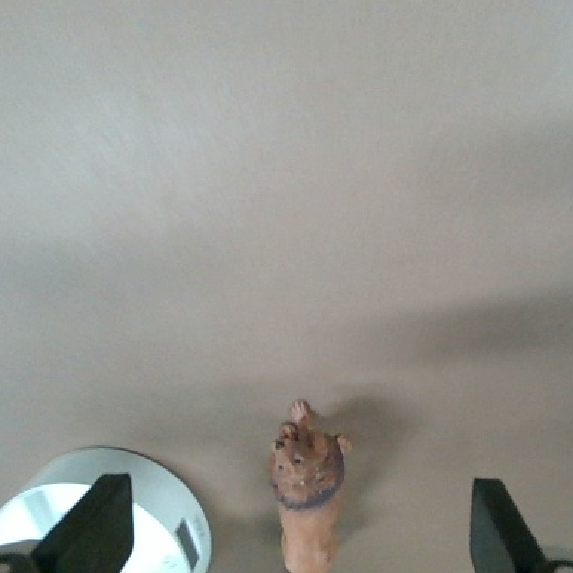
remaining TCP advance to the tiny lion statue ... 8.1 centimetres
